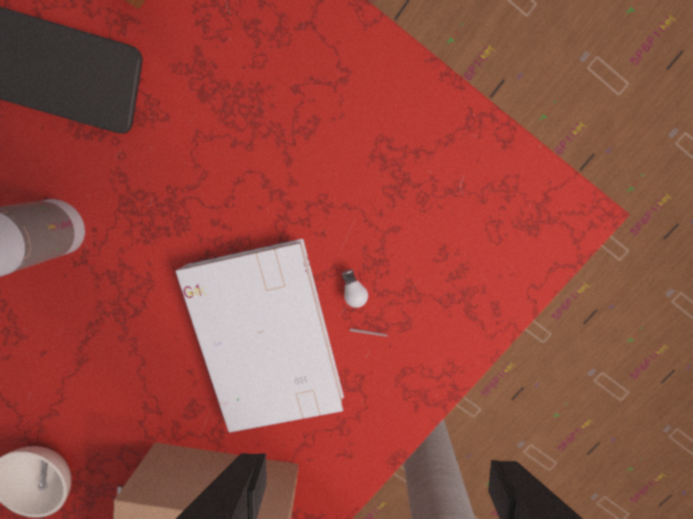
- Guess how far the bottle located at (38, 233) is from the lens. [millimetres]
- 360 mm
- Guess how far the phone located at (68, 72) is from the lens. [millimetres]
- 380 mm
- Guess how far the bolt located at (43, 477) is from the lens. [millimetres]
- 473 mm
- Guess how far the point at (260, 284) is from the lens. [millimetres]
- 402 mm
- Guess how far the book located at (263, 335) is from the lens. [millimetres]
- 414 mm
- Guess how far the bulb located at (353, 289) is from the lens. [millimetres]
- 407 mm
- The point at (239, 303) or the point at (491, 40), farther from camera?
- The point at (491, 40)
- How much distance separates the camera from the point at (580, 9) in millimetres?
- 1185 mm
